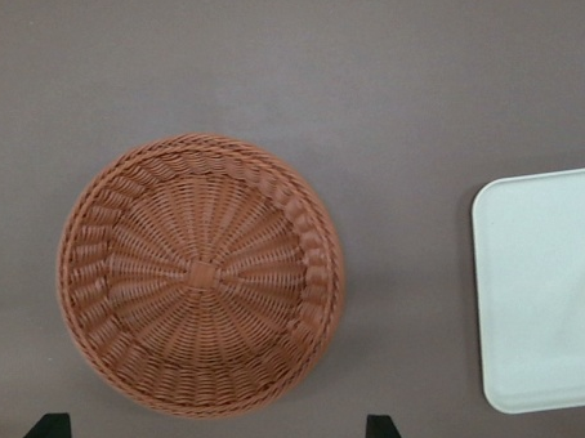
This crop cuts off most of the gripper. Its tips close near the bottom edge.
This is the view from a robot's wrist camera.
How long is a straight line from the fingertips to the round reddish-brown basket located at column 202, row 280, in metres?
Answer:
About 0.394 m from the round reddish-brown basket located at column 202, row 280.
